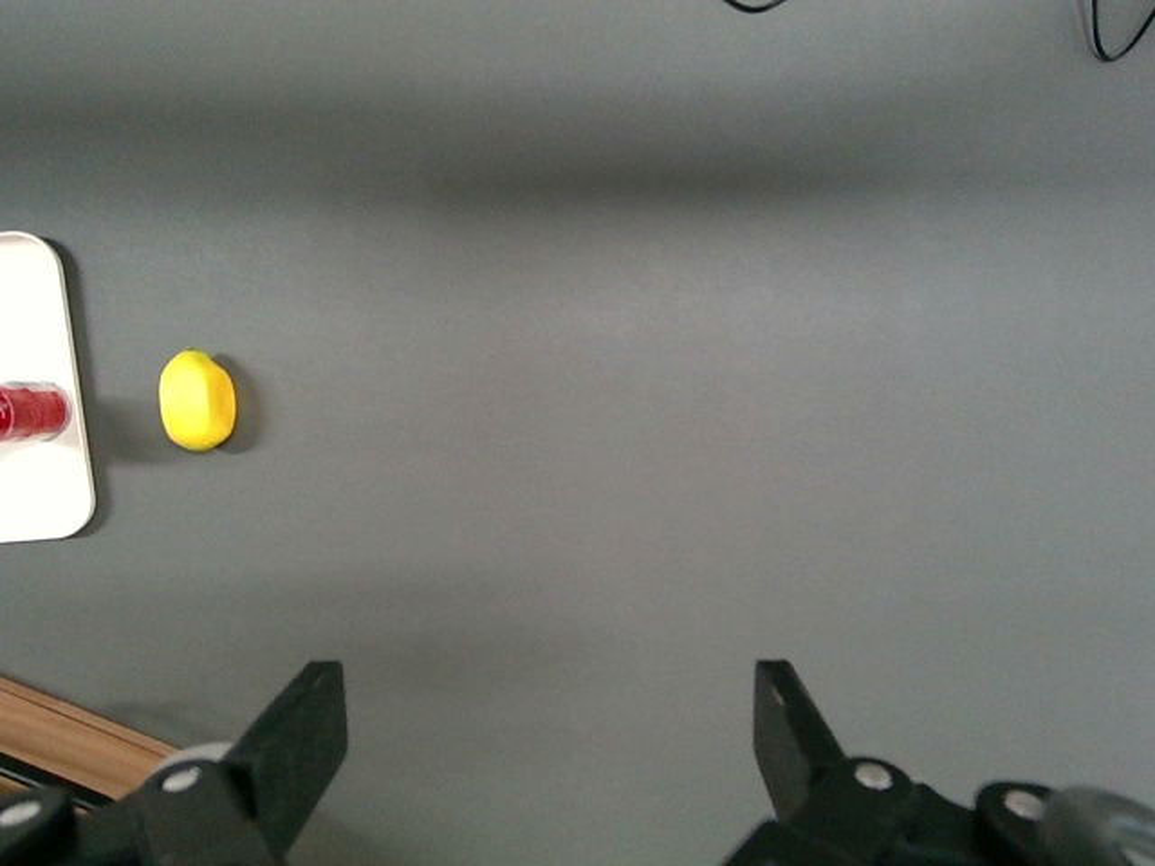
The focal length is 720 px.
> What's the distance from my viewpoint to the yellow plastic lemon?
540 millimetres.
